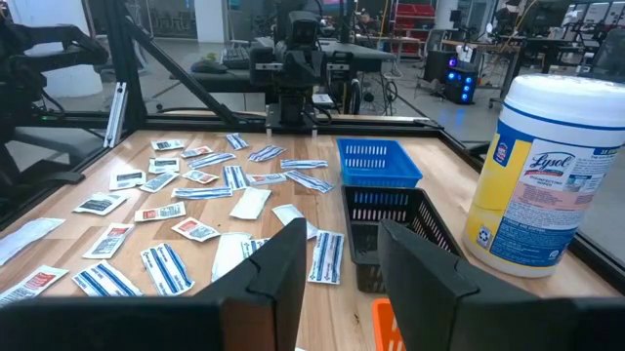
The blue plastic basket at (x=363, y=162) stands 0.06 m high.
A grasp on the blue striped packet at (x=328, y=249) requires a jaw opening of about 0.03 m.
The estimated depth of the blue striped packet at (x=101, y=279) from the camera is 0.32 m.
